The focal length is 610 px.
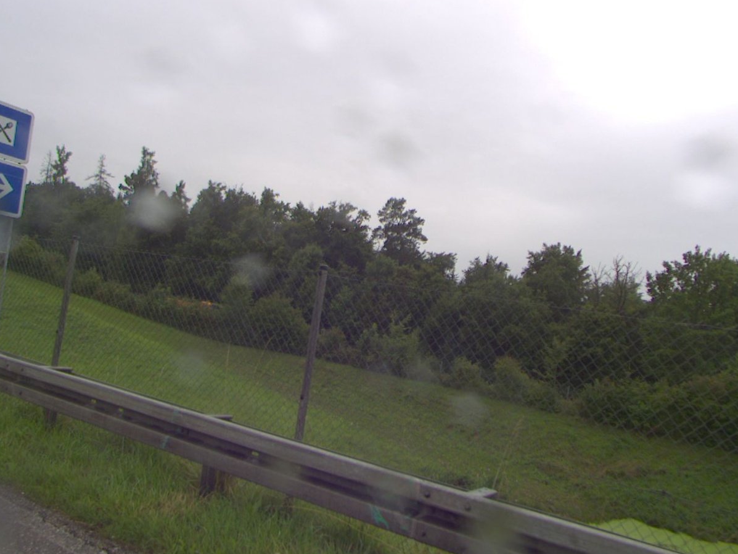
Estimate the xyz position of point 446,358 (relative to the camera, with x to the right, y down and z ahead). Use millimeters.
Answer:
(8050, 8257, 63641)

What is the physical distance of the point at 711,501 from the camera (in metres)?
30.5

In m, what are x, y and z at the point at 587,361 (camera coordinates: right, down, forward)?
(20.75, 7.72, 57.96)

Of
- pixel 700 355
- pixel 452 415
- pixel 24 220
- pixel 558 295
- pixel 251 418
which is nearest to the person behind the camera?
pixel 24 220

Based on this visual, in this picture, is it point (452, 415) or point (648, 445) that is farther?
point (452, 415)

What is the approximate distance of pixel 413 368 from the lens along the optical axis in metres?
45.8

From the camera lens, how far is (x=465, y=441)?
3758 cm

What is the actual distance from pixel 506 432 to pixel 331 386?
541 inches

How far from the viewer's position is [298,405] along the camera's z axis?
3915 cm

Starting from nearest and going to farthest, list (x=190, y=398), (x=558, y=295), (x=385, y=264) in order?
(x=190, y=398), (x=558, y=295), (x=385, y=264)

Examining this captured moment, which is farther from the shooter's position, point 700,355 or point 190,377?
point 700,355

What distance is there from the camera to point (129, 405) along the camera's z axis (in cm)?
3419

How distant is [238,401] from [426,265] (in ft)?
126

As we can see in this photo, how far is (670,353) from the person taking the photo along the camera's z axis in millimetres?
49651

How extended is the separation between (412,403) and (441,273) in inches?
1207

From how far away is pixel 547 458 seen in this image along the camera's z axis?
35214 mm

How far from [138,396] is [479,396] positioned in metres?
22.5

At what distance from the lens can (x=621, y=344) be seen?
190 feet

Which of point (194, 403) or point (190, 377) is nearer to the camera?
point (194, 403)

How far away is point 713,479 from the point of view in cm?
3188

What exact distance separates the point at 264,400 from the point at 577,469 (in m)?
19.0

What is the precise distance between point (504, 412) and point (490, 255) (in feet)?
101

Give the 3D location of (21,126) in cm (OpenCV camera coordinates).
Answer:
(-857, -356, 1497)
